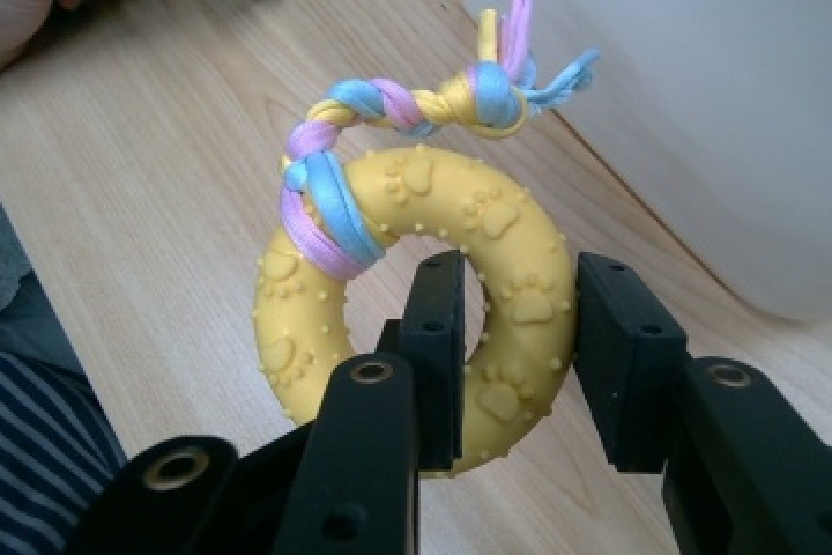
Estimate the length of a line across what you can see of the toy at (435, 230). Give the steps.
Actual span ≈ 5.4 cm
Endpoints: (282, 211), (561, 246)
Span in the image = sqrt((561 - 282)^2 + (246 - 211)^2) = 281 px
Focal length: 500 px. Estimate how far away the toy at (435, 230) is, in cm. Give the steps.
Depth = focal length * actual span / span in the image = 500 * 5.4 / 281 = 9.6 cm
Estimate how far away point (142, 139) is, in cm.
26.2
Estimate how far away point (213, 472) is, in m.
0.057
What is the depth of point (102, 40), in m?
0.290
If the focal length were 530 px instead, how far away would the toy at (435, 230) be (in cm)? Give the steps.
Depth = focal length * actual span / span in the image = 530 * 5.4 / 281 = 10.2 cm
